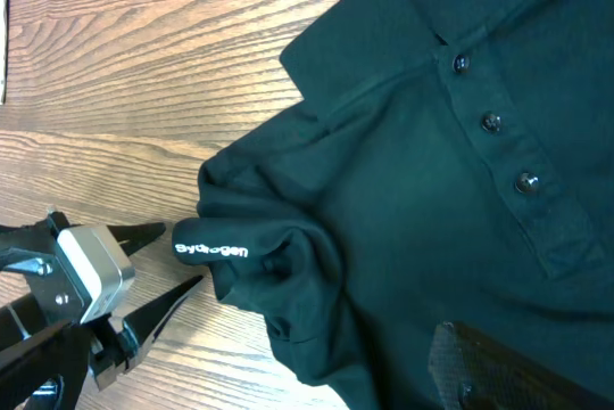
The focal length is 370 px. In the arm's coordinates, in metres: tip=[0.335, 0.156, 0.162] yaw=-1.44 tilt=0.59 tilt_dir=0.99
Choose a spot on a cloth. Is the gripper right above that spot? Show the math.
Cloth: at (413, 208)
Going straight down, the gripper lands at: (377, 242)
Error right in the picture ≈ 0.022 m
Error up in the picture ≈ 0.023 m
Picture right, in the arm's axes = (cos(yaw), sin(yaw)) = (cos(-1.44), sin(-1.44)) = (0.130, -0.991)
Picture up, in the arm's axes = (-sin(yaw), cos(yaw)) = (0.991, 0.130)
Move = error right * picture right + error up * picture up = 0.022 * (0.130, -0.991) + 0.023 * (0.991, 0.130) = (0.026, -0.019) m
Target = tip + move = (0.335, 0.156) + (0.026, -0.019) = (0.361, 0.137) m
Length of the move = sqrt(0.026^2 + (-0.019)^2) = 0.032 m
Lined up (within 0.02 m)? 0.032 >= 0.02, so no
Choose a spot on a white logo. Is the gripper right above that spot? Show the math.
White logo: at (231, 251)
Going straight down, the gripper lands at: (377, 242)
Error right in the picture ≈ -0.089 m
Error up in the picture ≈ -0.006 m
Picture right, in the arm's axes = (cos(yaw), sin(yaw)) = (cos(-1.44), sin(-1.44)) = (0.130, -0.991)
Picture up, in the arm's axes = (-sin(yaw), cos(yaw)) = (0.991, 0.130)
Move = error right * picture right + error up * picture up = -0.089 * (0.130, -0.991) + (-0.006) * (0.991, 0.130) = (-0.018, 0.087) m
Target = tip + move = (0.335, 0.156) + (-0.018, 0.087) = (0.317, 0.243) m
Length of the move = sqrt((-0.018)^2 + 0.087^2) = 0.089 m
Lined up (within 0.02 m)? 0.089 >= 0.02, so no
